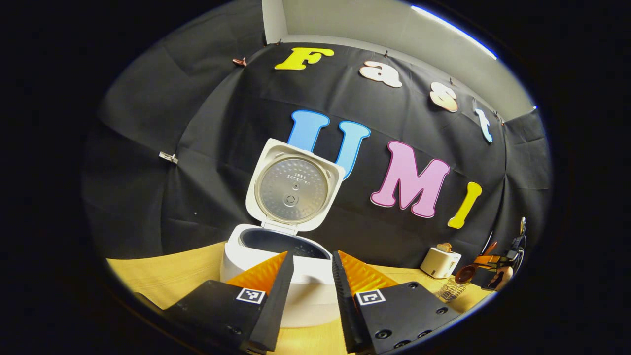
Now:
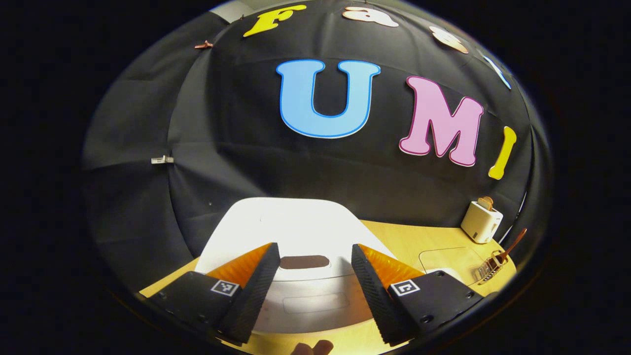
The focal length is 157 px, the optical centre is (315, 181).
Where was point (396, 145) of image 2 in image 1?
[368, 197]
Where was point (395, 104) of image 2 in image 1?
[375, 162]
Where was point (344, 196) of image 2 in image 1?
[318, 233]
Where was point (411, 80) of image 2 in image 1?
[391, 144]
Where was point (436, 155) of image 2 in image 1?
[399, 207]
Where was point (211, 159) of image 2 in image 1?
[209, 175]
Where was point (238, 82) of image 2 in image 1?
[256, 115]
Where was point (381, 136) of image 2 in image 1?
[358, 188]
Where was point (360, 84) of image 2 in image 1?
[351, 143]
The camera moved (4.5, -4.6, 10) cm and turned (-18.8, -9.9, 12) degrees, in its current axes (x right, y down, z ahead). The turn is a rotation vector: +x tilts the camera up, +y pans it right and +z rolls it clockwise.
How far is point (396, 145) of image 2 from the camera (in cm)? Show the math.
Same point in image 1: (368, 197)
Lens distortion: too large to triangulate
Depth by eye ~ 44.7 cm
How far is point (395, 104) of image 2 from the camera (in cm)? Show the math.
Same point in image 1: (375, 162)
Lens distortion: too large to triangulate
Depth by eye ~ 38.8 cm
